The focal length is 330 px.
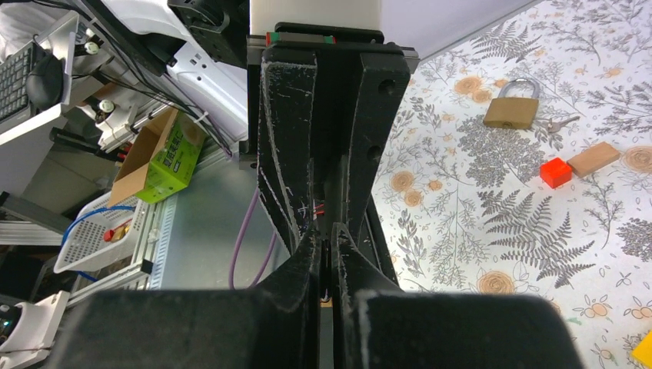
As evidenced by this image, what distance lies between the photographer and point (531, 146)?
18.70 inches

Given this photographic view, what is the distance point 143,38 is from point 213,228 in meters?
0.40

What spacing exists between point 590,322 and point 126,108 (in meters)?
1.44

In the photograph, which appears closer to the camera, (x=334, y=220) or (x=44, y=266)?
(x=334, y=220)

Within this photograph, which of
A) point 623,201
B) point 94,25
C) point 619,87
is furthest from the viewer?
point 94,25

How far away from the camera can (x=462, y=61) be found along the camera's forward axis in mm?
632

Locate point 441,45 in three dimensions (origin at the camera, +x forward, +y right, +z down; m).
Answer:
(0.711, 0.242, -0.306)

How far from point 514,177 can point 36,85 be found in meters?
0.77

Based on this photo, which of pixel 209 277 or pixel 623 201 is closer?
pixel 623 201

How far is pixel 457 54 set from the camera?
650mm

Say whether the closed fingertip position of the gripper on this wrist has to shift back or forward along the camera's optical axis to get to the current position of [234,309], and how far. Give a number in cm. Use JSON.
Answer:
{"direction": "back", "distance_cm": 11.7}

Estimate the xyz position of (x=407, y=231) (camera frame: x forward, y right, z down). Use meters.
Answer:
(0.496, 0.117, 0.064)

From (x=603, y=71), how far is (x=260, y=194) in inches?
21.85

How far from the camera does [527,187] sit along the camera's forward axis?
44.7cm

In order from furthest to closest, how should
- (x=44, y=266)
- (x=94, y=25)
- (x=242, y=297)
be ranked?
(x=44, y=266), (x=94, y=25), (x=242, y=297)

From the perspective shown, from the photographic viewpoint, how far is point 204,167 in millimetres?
862

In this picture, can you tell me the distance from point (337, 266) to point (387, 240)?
1.381ft

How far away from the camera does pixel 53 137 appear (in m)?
1.66

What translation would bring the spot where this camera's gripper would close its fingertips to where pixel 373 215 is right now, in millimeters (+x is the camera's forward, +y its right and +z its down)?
(391, 72, 26)

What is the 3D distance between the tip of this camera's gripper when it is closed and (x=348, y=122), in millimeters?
49

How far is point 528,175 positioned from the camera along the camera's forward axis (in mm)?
454

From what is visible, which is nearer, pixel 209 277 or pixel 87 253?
pixel 209 277

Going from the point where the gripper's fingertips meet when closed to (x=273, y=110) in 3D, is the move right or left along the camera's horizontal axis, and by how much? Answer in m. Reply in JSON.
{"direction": "left", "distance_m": 0.022}

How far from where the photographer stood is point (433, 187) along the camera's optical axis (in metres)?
0.52

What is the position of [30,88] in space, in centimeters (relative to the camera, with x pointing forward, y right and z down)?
(55.0, -49.9, -16.6)

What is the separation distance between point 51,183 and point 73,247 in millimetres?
1791

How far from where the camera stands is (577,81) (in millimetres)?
495
